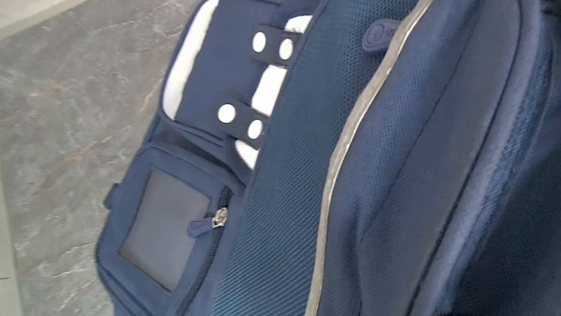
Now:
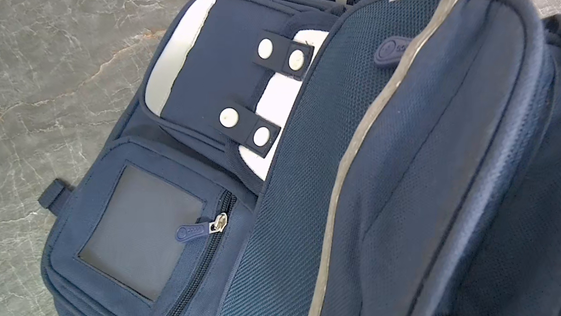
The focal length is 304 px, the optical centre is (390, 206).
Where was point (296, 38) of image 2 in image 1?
[286, 27]
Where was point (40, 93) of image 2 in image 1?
[105, 131]
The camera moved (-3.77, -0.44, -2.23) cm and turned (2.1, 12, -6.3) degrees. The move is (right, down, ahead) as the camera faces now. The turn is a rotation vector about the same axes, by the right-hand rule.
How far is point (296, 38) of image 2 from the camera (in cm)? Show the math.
In image 1: (286, 27)
Lens distortion: small, but non-square pixels can throw off triangulation
Depth: about 24.3 cm
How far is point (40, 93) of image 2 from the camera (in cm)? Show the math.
In image 1: (105, 131)
Lens distortion: small, but non-square pixels can throw off triangulation
Depth: about 30.7 cm
